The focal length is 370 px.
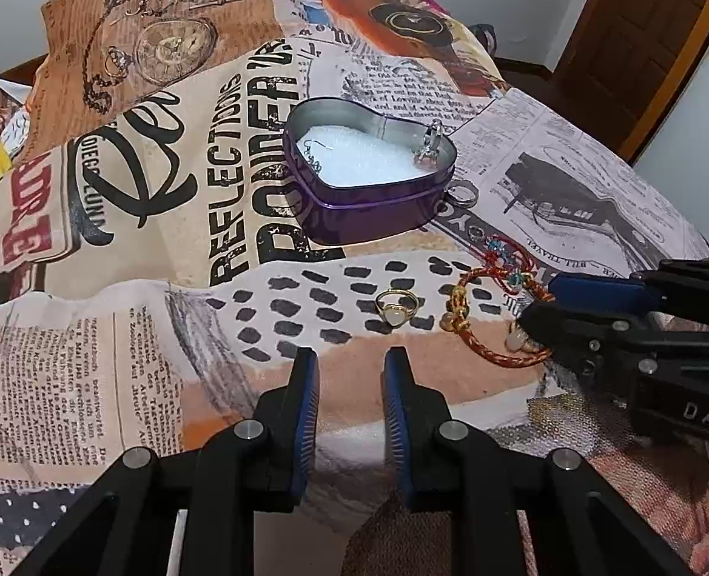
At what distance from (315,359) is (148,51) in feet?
1.717

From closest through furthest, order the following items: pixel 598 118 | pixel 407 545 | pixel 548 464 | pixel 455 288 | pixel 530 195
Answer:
pixel 548 464 < pixel 407 545 < pixel 455 288 < pixel 530 195 < pixel 598 118

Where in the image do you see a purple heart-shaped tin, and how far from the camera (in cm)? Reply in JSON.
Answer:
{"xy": [370, 202], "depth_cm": 17.0}

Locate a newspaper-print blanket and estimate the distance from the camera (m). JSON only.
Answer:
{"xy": [110, 360], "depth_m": 0.134}

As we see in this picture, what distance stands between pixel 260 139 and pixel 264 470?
224 millimetres

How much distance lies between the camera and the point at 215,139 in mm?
223

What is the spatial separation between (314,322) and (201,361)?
1.87 inches

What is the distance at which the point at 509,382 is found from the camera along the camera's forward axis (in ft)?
0.435

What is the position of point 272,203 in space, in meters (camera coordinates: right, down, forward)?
(-0.045, -0.045, 0.195)

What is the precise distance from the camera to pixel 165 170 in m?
0.229

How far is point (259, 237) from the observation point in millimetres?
176

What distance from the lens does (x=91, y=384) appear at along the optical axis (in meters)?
0.126

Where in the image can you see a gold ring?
[395, 303]

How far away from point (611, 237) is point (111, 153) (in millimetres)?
344

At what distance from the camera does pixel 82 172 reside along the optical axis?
0.638 ft

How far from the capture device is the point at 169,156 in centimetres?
23.9

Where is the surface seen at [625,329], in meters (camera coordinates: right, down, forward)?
(0.100, 0.017, 0.111)

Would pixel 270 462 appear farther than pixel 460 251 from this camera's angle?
No

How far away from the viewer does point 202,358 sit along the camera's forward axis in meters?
0.129
